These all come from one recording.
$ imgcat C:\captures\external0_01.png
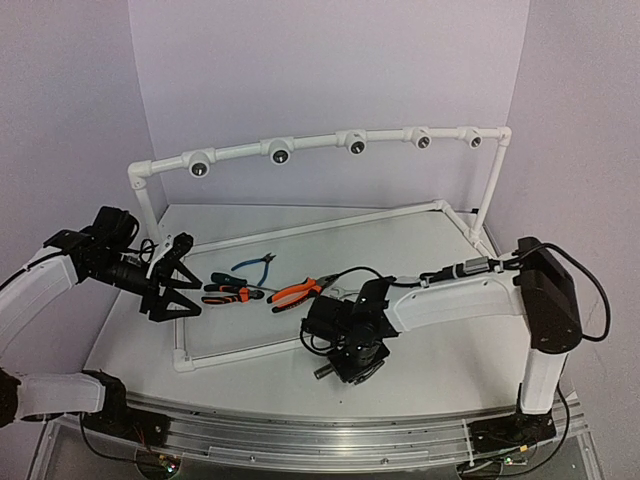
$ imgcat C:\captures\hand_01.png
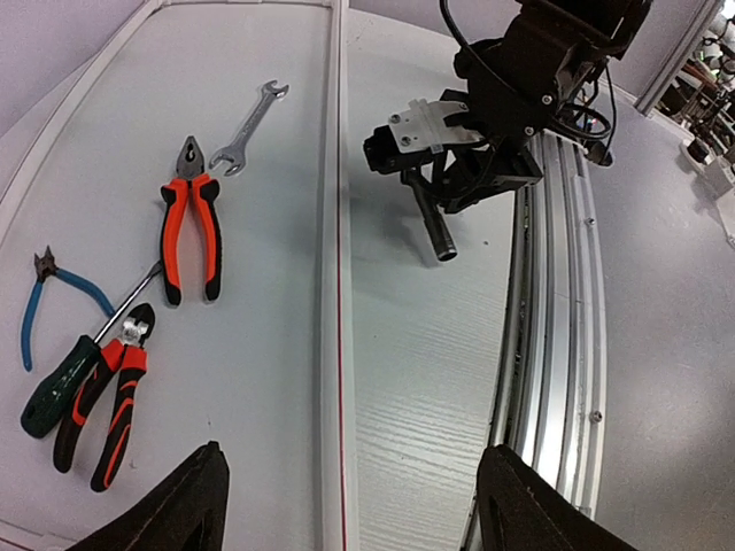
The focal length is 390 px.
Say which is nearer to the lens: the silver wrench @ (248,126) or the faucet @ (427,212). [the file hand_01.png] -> The faucet
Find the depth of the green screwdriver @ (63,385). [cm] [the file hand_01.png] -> 23.8 cm
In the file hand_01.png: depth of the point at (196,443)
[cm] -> 25.9 cm
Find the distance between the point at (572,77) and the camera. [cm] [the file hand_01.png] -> 18.9 cm
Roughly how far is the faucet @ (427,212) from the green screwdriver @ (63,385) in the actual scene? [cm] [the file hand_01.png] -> 35.4 cm
